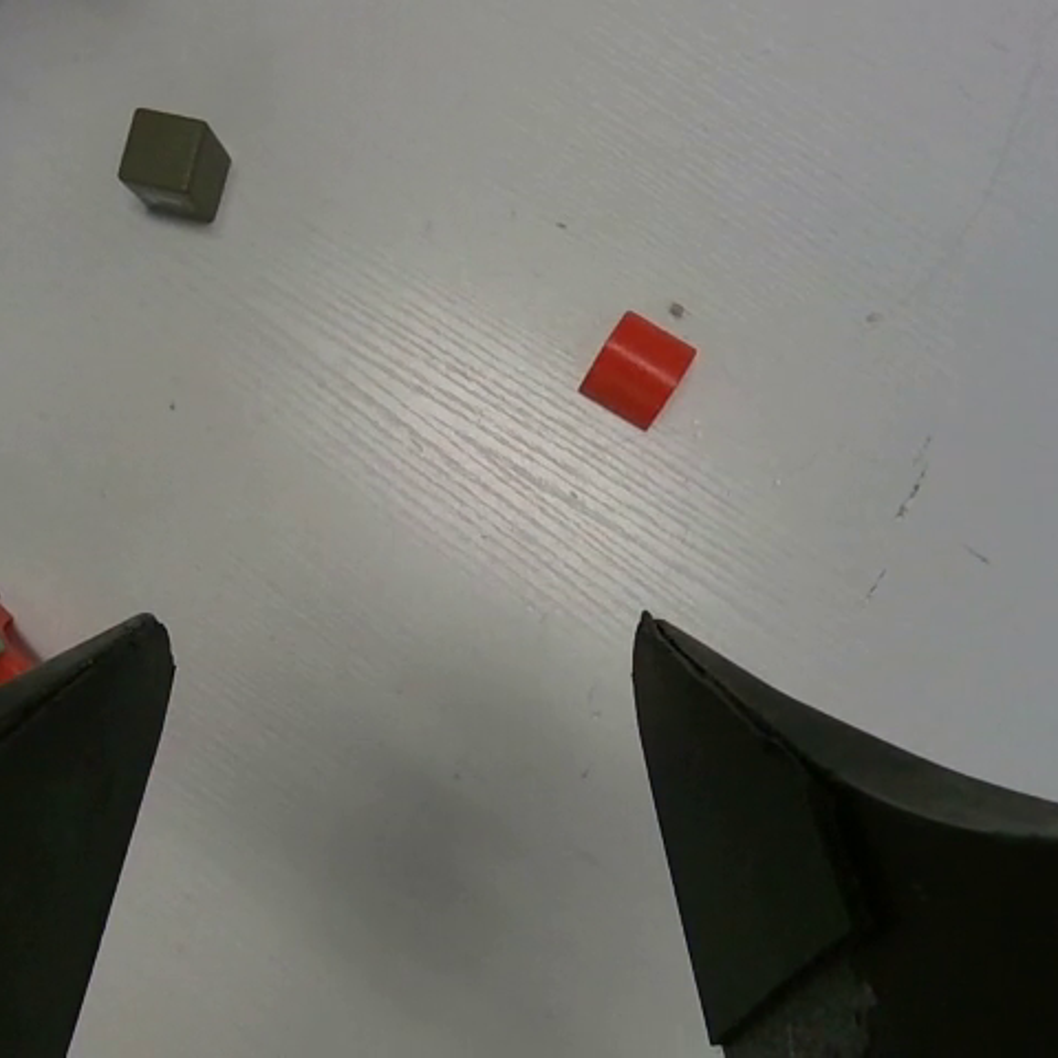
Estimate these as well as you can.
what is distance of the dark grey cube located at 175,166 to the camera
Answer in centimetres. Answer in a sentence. Seen from the camera, the dark grey cube located at 175,166 lies at a depth of 32.3 centimetres.
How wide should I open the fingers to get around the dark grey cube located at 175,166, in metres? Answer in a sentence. The breadth of the dark grey cube located at 175,166 is about 0.039 metres.
